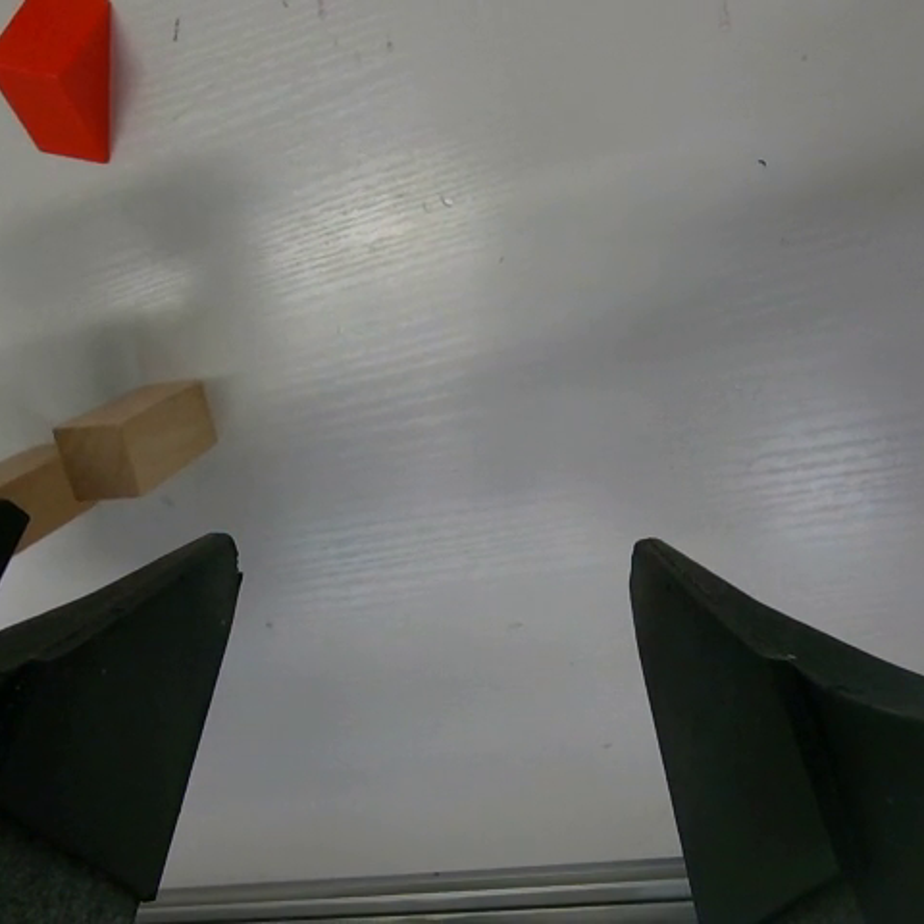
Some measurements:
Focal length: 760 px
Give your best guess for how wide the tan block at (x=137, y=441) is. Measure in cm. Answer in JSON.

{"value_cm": 3.1}

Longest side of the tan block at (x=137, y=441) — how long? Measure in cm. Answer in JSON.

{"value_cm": 5.2}

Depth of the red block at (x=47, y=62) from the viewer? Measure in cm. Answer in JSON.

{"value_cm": 21.7}

